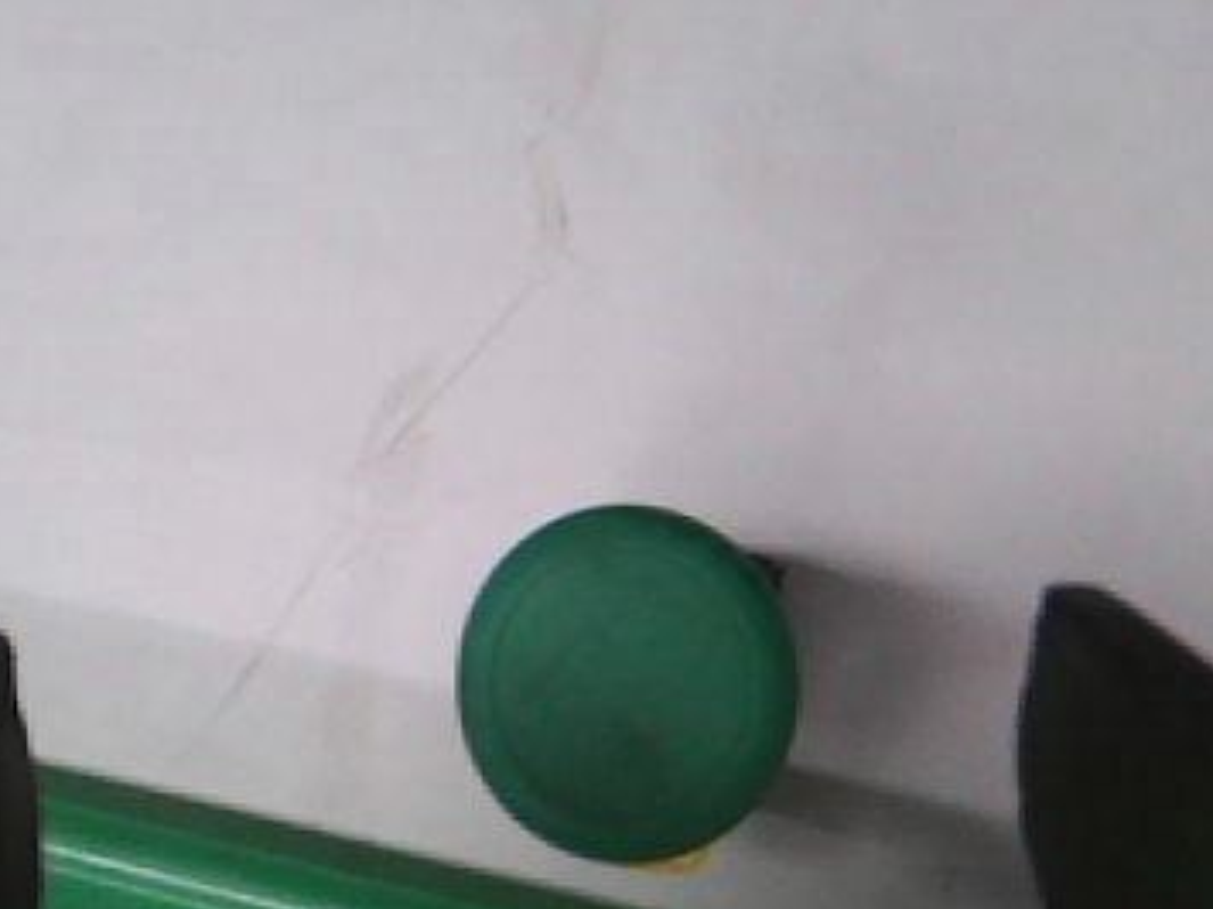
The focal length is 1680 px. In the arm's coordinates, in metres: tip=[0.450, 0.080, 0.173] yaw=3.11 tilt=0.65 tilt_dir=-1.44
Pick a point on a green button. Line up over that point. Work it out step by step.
Green button: at (630, 678)
Where the gripper would land: (631, 751)
Error right in the image ≈ 0.000 m
Error up in the image ≈ 0.007 m
Image right, in the arm's axes = (cos(yaw), sin(yaw)) = (cos(3.11), sin(3.11)) = (-1.000, 0.032)
Image up, in the arm's axes = (-sin(yaw), cos(yaw)) = (-0.032, -1.000)
Move = error right × image right + error up × image up = 0.000 × (-1.000, 0.032) + 0.007 × (-0.032, -1.000) = (0.000, -0.007) m
Target = tip + move = (0.450, 0.080) + (0.000, -0.007) = (0.450, 0.073) m
Length of the move = √(0.000² + (-0.007)²) = 0.007 m
Lined up to begin with (within 0.02 m)? 0.007 < 0.02, so yes
